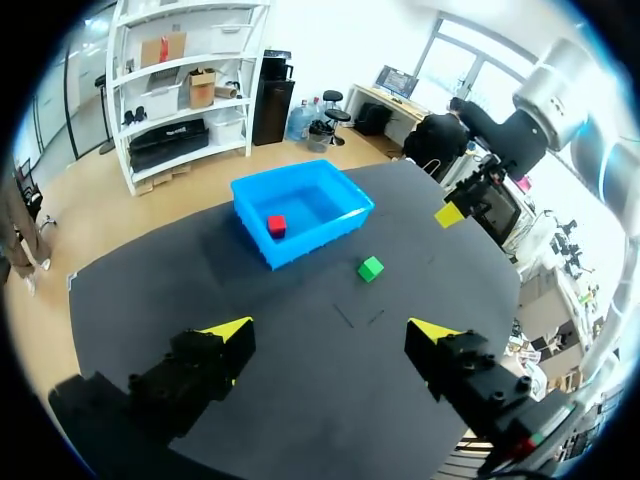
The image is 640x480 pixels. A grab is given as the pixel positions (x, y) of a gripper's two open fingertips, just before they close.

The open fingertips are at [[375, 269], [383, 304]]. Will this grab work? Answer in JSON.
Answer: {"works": false, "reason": "finger_hits_object"}

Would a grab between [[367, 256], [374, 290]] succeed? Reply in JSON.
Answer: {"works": true}

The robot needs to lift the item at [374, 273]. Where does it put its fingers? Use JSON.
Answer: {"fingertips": [[367, 257], [371, 288]]}

